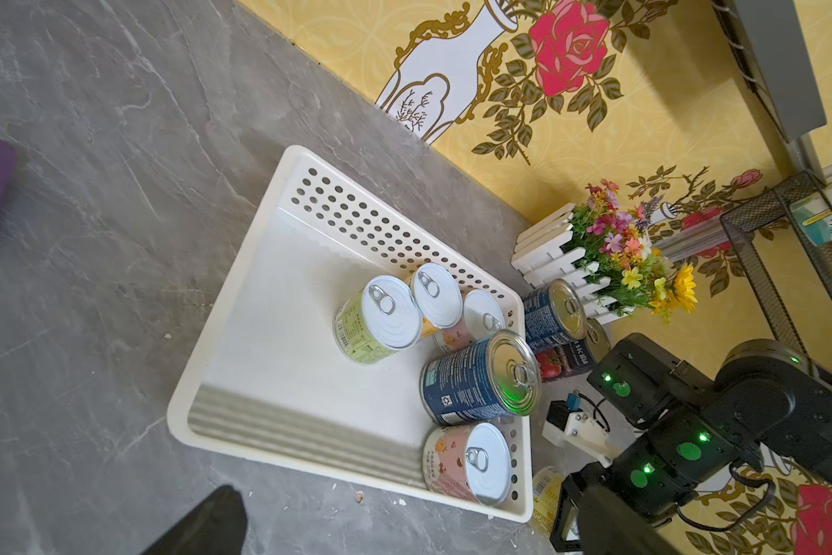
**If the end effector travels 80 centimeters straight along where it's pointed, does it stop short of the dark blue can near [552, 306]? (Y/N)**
N

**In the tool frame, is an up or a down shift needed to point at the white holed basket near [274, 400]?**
Down

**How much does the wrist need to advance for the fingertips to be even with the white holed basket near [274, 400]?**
About 19.1 centimeters

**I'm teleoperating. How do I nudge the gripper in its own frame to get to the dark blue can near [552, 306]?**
19.8 centimeters right, 12.6 centimeters down, 36.1 centimeters forward

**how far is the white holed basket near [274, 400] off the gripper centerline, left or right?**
12.0 centimeters left

